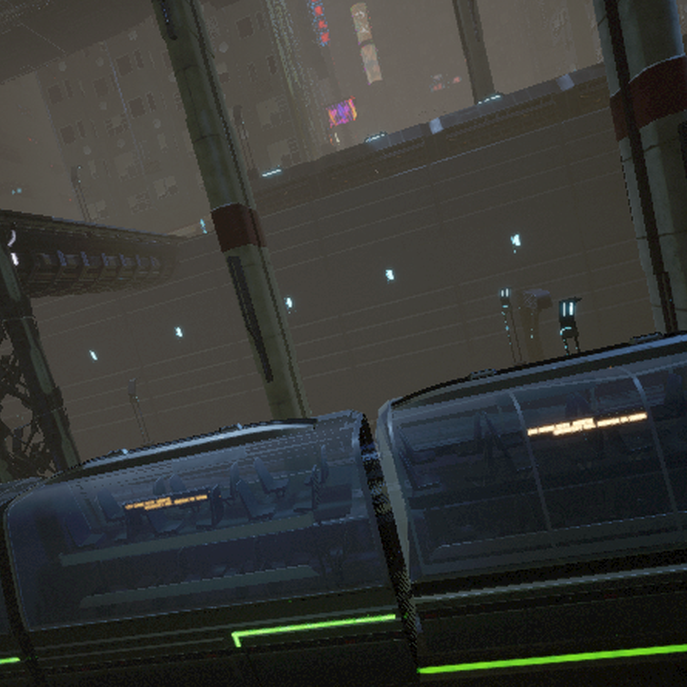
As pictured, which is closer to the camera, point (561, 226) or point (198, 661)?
point (198, 661)

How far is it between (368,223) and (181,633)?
805 inches

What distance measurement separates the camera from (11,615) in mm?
9990

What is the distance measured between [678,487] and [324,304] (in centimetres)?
1823

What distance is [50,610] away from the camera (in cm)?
1048

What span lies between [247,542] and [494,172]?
2035cm

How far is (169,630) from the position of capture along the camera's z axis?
9.54 m

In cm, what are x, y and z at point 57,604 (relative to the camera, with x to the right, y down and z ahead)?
(-674, 614, 1089)

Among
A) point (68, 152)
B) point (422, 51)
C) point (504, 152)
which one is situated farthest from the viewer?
point (422, 51)

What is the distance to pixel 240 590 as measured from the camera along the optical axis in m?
9.84

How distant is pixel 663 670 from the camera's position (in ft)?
31.9

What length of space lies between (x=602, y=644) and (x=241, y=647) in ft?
22.9

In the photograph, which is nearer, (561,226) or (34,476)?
(34,476)

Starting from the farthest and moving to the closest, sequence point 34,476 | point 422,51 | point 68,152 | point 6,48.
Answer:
point 422,51
point 68,152
point 6,48
point 34,476

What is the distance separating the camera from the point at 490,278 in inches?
988

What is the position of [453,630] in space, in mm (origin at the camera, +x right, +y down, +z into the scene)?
(1912, 5139, 8890)

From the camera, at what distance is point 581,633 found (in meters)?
8.70

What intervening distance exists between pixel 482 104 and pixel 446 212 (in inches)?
214

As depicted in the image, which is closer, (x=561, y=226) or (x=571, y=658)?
(x=571, y=658)

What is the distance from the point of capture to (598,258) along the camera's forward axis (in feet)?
80.4

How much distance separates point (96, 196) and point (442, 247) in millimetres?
27142

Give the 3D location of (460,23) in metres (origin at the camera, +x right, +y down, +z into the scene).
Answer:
(6.01, -16.80, 27.18)

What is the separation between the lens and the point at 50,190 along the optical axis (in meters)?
43.9
